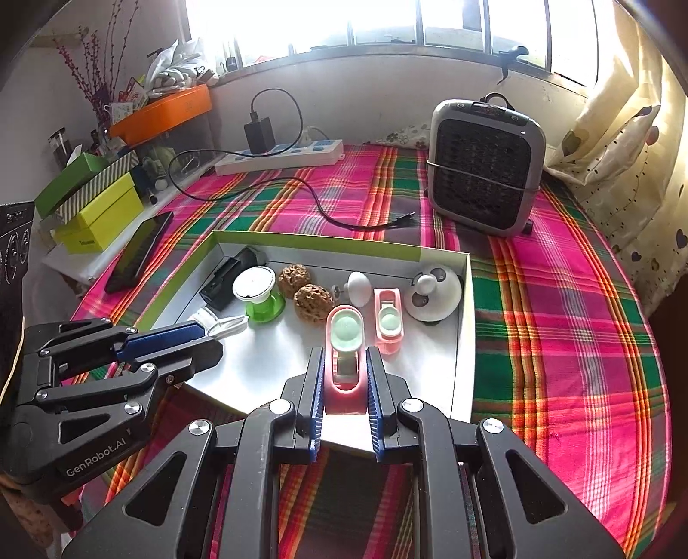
Q1. The pink clip seen at (388, 320) is how far from the shallow green-rimmed box seen at (318, 243) in mm? Reply in plain English.
A1. Somewhere around 91 millimeters.

Q2. In terms of distance to the camera, which is greater: the white round fan seen at (432, 293) or the shallow green-rimmed box seen at (318, 243)? Reply in plain English.
A2. The shallow green-rimmed box is the more distant one.

Q3. What's the depth of the pink clip seen at (388, 320) in this frame in mm? Reply in plain English.
A3. 165 millimeters, roughly.

Q4. Report the depth value at the spot at pixel (539, 159). Measure in mm. Reply in plain English.
A4. Maybe 165 millimeters.

Q5. What's the z-distance of the spot at pixel (285, 349) from the camera in mm? Reply in plain English.
A5. Approximately 184 millimeters.

Q6. Please tell me the depth of the spot at pixel (400, 219) as seen from the camera. Measure in mm. Reply in plain English.
A6. Around 277 millimeters.

Q7. how far away is the spot at pixel (238, 351) from the camera in this shot
Measure in mm. Reply in plain English.
A7. About 186 millimeters from the camera.

Q8. closer to camera: the spot at pixel (465, 317) or the spot at pixel (550, 163)? Reply in plain English.
A8. The spot at pixel (465, 317) is the nearer one.

